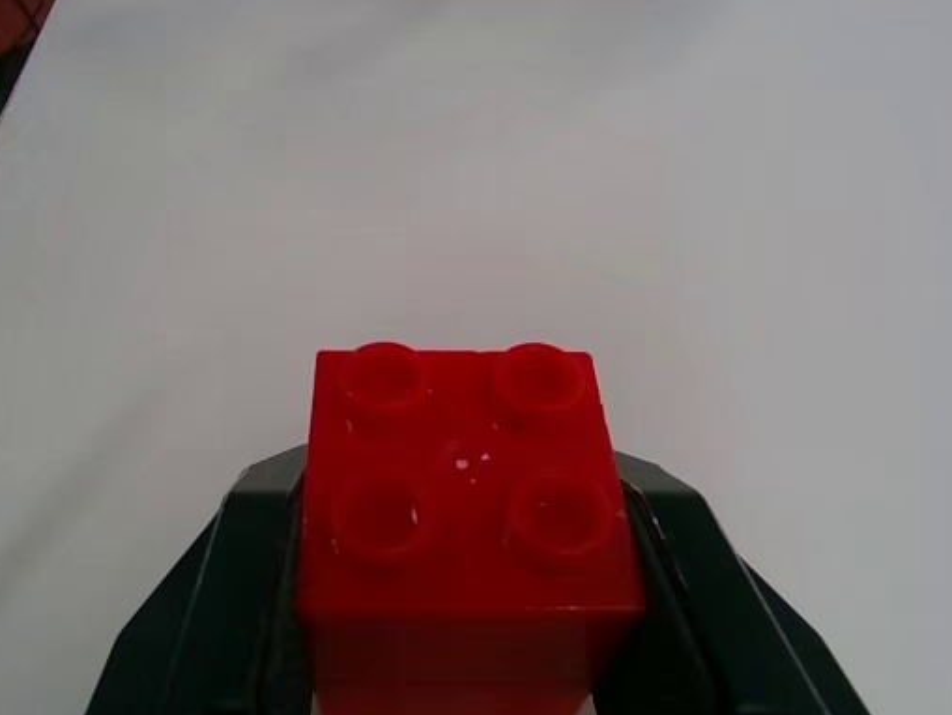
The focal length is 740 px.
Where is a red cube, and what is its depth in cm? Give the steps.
Pixel: (470, 586)
Opposite edges: (303, 537), (629, 537)
Span in the image = 629 - 303 = 326 px
Real span ≈ 3.1 cm
Depth = focal length · real span / span in the image = 740 · 3.1 / 326 = 7.0 cm
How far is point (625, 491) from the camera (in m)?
0.077
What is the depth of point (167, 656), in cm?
5.9
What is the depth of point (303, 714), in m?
0.075
